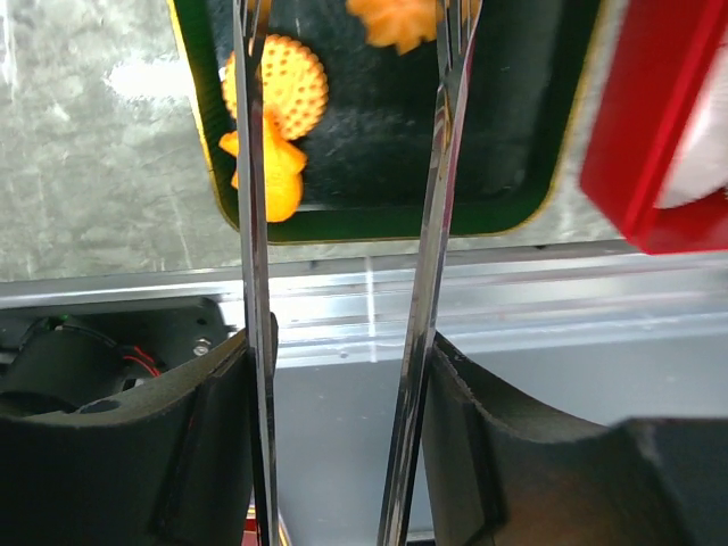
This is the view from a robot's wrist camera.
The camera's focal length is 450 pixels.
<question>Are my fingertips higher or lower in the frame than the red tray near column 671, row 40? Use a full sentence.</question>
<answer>In the frame, the fingertips appear lower than the red tray near column 671, row 40.</answer>
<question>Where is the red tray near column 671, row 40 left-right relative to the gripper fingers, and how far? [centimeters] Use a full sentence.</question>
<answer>To line the gripper up with the red tray near column 671, row 40, it needs to move 13.2 cm to the right.</answer>
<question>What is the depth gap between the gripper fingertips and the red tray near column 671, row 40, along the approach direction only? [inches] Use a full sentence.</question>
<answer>Moving straight along its axis, the tool tip reaches the level of the red tray near column 671, row 40 after 4.4 in.</answer>
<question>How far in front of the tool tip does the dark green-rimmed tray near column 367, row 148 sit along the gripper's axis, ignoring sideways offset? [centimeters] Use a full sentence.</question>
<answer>Ignoring sideways offset, the dark green-rimmed tray near column 367, row 148 is ahead of the fingertips along the gripper's pointing direction by 12.5 cm.</answer>
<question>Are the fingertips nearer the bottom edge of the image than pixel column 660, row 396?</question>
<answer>No.</answer>
